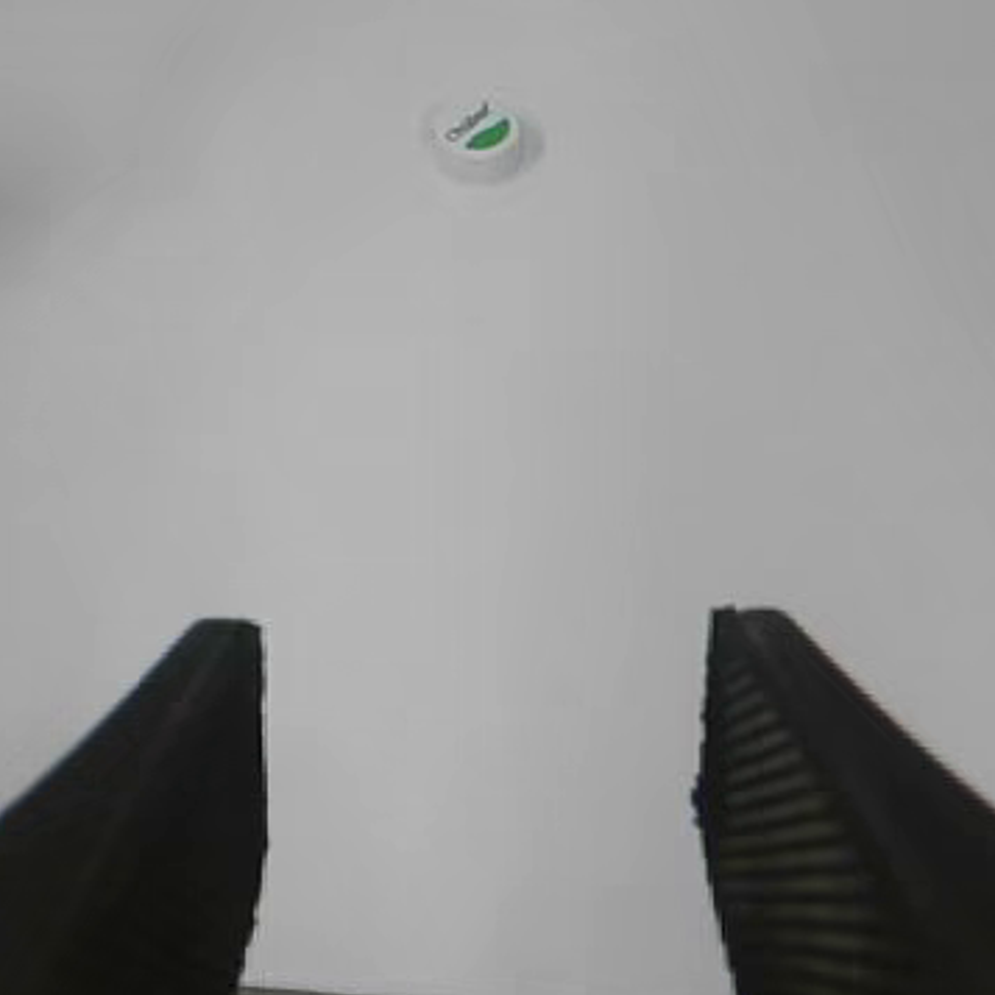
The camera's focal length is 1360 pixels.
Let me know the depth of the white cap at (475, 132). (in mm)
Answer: 474
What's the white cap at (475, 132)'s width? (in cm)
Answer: 3.1
